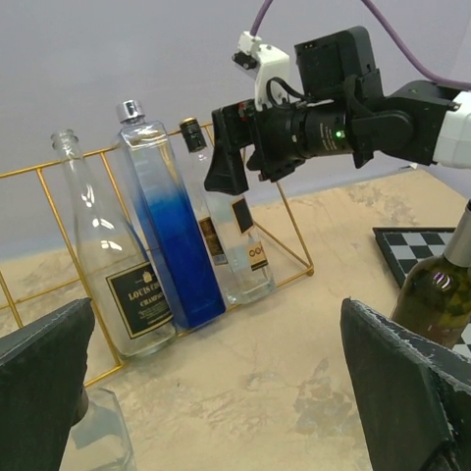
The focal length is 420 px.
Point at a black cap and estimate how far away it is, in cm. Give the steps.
Pixel: (190, 128)
Edge pixels: (187, 119), (198, 150)
Size in pixels = √((198 - 187)² + (150 - 119)²) = 33 px
Actual size ≈ 4.8 cm
Distance from the camera = focal length · actual size / size in pixels = 420 · 4.8 / 33 = 61.1 cm
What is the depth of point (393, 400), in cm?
9.9
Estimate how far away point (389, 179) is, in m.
0.97
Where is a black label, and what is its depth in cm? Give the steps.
Pixel: (135, 285)
Edge pixels: (127, 268), (152, 329)
Size in pixels = √((152 - 127)² + (329 - 268)²) = 66 px
Actual size ≈ 7.9 cm
Distance from the camera = focal length · actual size / size in pixels = 420 · 7.9 / 66 = 50.3 cm
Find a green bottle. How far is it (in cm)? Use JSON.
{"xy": [439, 299], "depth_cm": 41.9}
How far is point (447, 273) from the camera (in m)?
0.41
